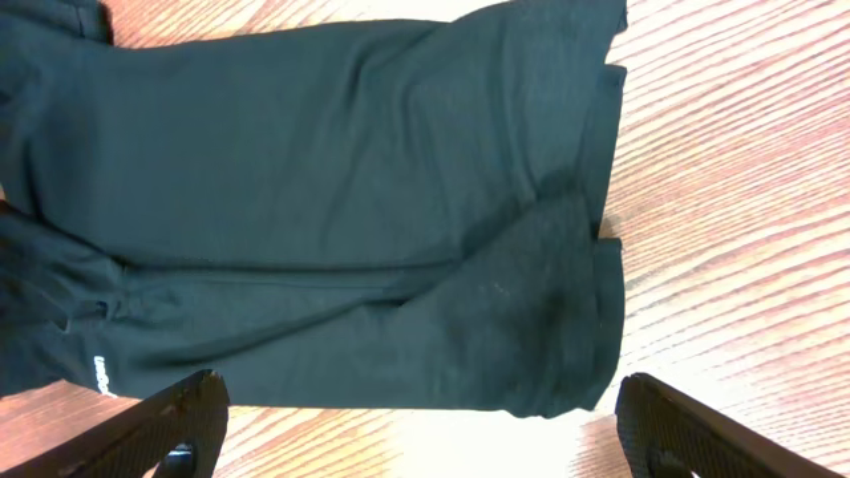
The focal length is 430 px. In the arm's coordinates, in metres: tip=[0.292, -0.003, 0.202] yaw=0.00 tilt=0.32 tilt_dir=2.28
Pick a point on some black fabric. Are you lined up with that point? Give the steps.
Black fabric: at (302, 218)
Spot straight below the gripper: (486, 230)
Error right in the picture ≈ -0.142 m
Error up in the picture ≈ 0.003 m
Picture right, in the arm's axes = (cos(yaw), sin(yaw)) = (cos(0.00), sin(0.00)) = (1.000, 0.000)
Picture up, in the arm's axes = (-sin(yaw), cos(yaw)) = (0.000, 1.000)
Move = error right · picture right + error up · picture up = -0.142 · (1.000, 0.000) + 0.003 · (0.000, 1.000) = (-0.142, 0.003) m
New position = tip + move = (0.292, -0.003) + (-0.142, 0.003) = (0.150, 0.000) m
Distance to move = √((-0.142)² + 0.003²) = 0.142 m
Lined up (within 0.02 m)? 0.142 ≥ 0.02, so no
